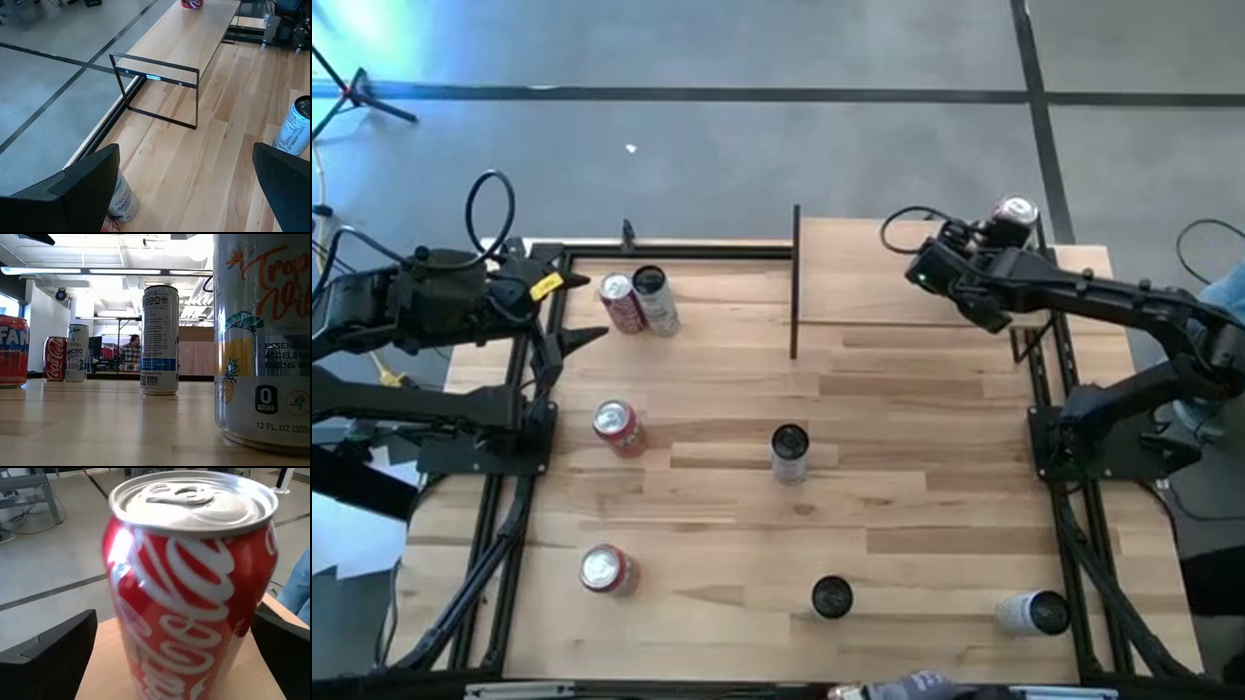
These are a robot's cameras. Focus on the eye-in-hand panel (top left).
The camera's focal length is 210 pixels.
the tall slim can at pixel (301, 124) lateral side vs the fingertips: right
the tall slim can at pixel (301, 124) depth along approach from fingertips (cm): 22.0
